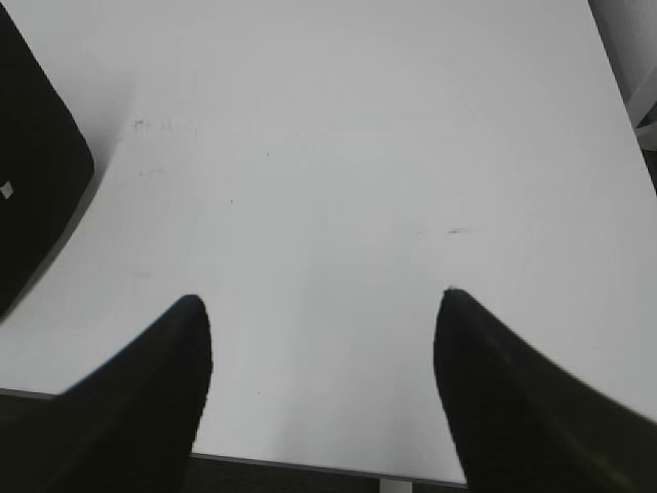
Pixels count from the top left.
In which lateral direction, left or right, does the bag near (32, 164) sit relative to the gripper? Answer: Left.
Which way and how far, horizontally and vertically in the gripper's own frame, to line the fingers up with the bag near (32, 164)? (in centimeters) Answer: 18.7 cm left; 2.6 cm down.
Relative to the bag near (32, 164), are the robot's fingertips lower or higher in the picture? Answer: Lower.
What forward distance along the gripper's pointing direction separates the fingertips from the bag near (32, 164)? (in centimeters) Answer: 22.4 cm.
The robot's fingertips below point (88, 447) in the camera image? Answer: No.
